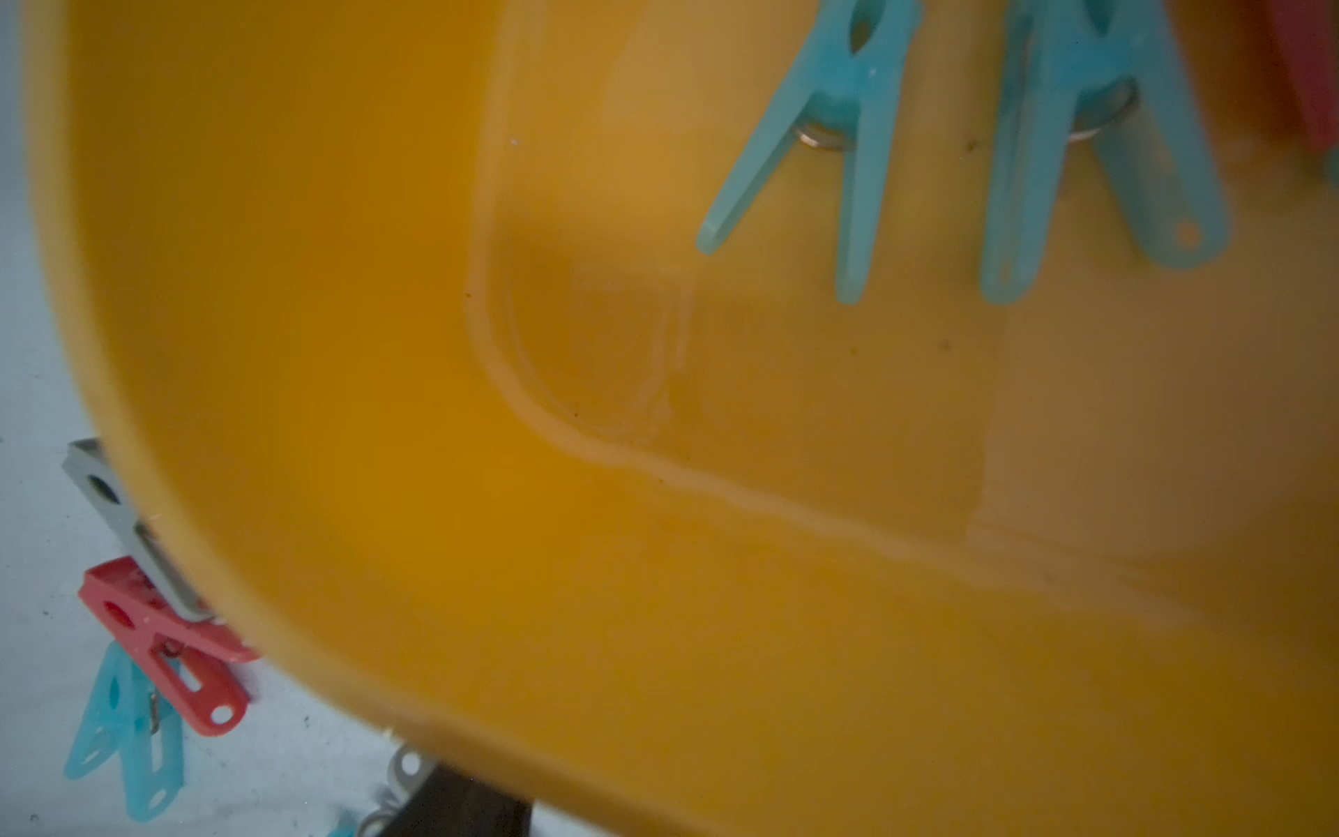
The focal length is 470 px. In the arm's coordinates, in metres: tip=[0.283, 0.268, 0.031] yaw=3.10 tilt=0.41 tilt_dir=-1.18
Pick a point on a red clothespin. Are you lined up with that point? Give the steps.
Red clothespin: at (118, 594)
Spot straight below the gripper: (671, 640)
Offset right in the picture ~ -0.153 m
Offset up in the picture ~ 0.001 m
Picture right, in the arm's axes = (cos(yaw), sin(yaw)) = (cos(3.10), sin(3.10)) = (-0.999, 0.042)
Picture up, in the arm's axes = (-sin(yaw), cos(yaw)) = (-0.042, -0.999)
Move = offset right * picture right + offset up * picture up = -0.153 * (-0.999, 0.042) + 0.001 * (-0.042, -0.999) = (0.153, -0.007) m
New position = tip + move = (0.283, 0.268) + (0.153, -0.007) = (0.436, 0.261) m
Length of the move = sqrt(0.153**2 + (-0.007)**2) = 0.153 m
Lined up (within 0.02 m)? 0.153 >= 0.02, so no
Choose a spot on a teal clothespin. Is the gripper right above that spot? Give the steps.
Teal clothespin: at (834, 102)
Spot straight below the gripper: (671, 640)
Offset right in the picture ~ 0.031 m
Offset up in the picture ~ 0.105 m
Picture right, in the arm's axes = (cos(yaw), sin(yaw)) = (cos(3.10), sin(3.10)) = (-0.999, 0.042)
Picture up, in the arm's axes = (-sin(yaw), cos(yaw)) = (-0.042, -0.999)
Move = offset right * picture right + offset up * picture up = 0.031 * (-0.999, 0.042) + 0.105 * (-0.042, -0.999) = (-0.035, -0.104) m
New position = tip + move = (0.283, 0.268) + (-0.035, -0.104) = (0.248, 0.164) m
Length of the move = sqrt((-0.035)**2 + (-0.104)**2) = 0.110 m
Lined up (within 0.02 m)? 0.110 >= 0.02, so no
